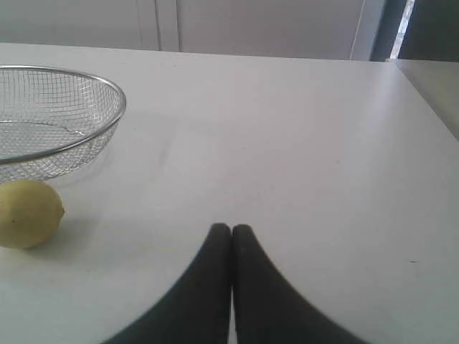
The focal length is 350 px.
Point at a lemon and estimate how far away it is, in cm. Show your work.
Pixel: (27, 213)
Edges: (32, 180), (32, 246)
Size in pixels = 246 - 180 = 66 px
True size: about 5.6 cm
Depth = focal length * true size / size in pixels = 350 * 5.6 / 66 = 29.7 cm
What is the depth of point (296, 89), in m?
0.59
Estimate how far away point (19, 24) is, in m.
1.08
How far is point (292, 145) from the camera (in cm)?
45.9
